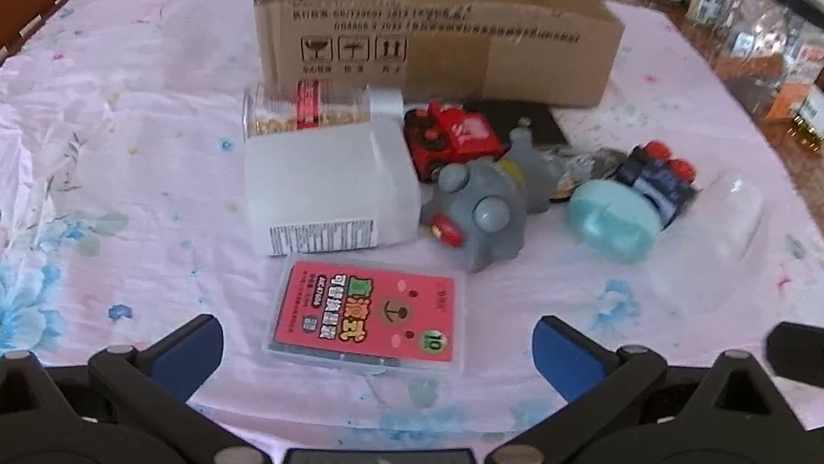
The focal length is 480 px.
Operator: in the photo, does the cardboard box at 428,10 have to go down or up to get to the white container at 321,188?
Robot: Down.
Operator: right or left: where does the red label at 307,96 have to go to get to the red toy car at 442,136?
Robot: Right.
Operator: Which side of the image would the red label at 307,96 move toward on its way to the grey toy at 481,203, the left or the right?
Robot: Right.
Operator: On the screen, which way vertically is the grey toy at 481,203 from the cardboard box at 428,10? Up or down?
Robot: Down.
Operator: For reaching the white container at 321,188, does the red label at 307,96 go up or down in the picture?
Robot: Down.
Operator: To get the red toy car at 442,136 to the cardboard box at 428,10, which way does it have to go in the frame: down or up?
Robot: Up.
